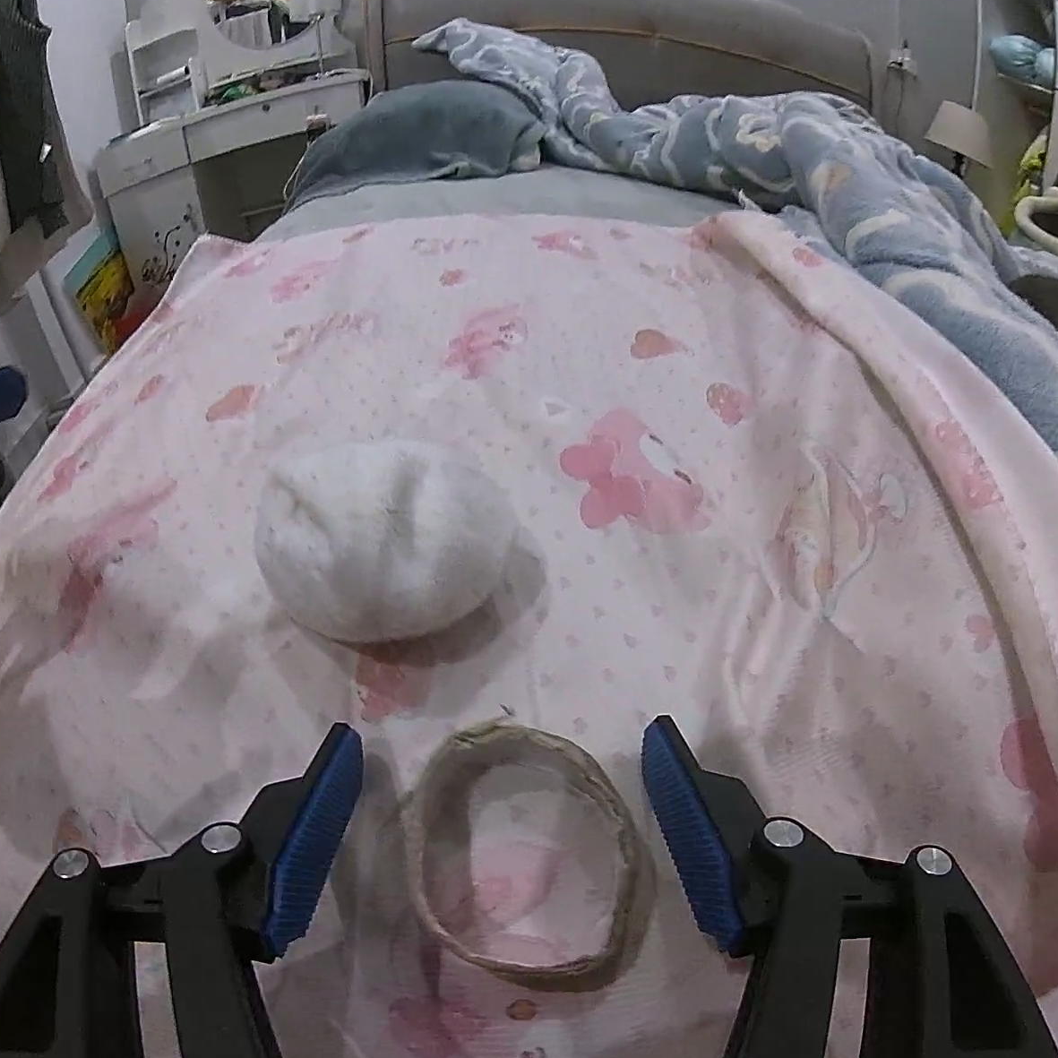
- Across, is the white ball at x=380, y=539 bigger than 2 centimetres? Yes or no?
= yes
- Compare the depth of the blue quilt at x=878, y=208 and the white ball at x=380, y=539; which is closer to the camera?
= white ball
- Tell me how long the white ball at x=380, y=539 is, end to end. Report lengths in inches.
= 2.7
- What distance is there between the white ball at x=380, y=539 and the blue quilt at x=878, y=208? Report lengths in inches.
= 14.7
